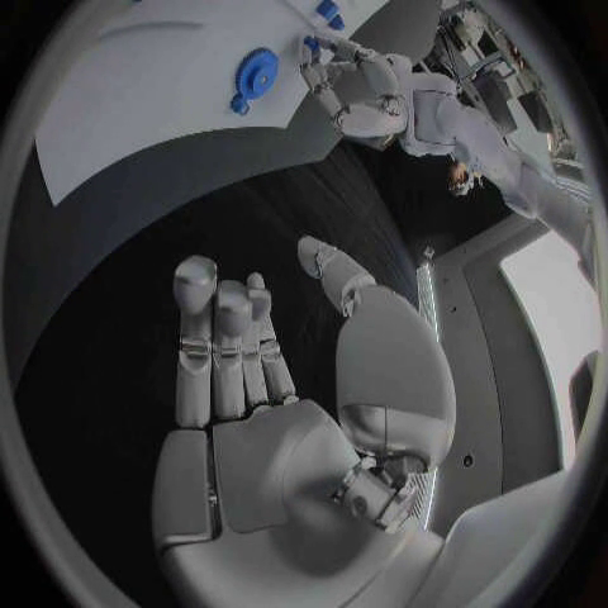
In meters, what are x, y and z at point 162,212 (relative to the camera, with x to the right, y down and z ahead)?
(-0.228, -0.123, 0.215)

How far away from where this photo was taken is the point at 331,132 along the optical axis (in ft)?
1.61

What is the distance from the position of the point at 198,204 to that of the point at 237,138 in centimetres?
13.6

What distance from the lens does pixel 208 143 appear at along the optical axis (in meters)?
0.19

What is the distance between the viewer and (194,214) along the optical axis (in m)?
0.29

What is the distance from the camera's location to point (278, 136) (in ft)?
1.04

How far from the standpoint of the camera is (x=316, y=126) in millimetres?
389

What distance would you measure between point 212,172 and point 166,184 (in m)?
0.10

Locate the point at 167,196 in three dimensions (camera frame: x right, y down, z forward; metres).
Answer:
(-0.209, -0.136, 0.202)

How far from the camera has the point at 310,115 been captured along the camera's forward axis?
32.7 cm

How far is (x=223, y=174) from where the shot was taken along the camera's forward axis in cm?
28.5

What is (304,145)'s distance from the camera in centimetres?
45.2

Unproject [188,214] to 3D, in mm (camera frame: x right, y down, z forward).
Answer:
(-219, -140, 276)

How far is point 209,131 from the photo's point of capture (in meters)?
0.17

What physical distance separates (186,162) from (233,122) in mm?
85
